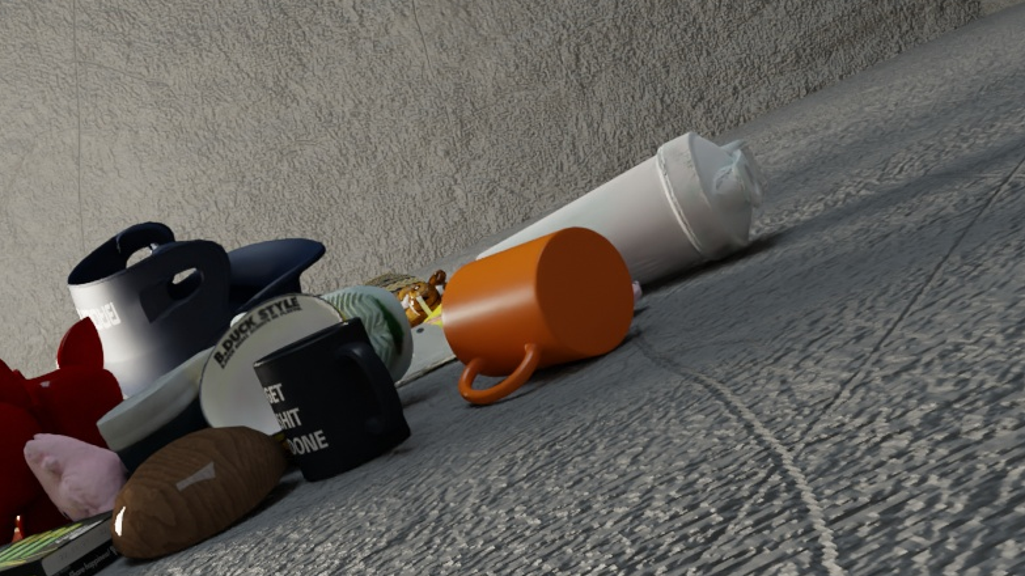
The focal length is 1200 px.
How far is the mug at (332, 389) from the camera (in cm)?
71.4
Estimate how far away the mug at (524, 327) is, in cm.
73.4
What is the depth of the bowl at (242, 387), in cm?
83.1
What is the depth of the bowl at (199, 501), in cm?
72.6
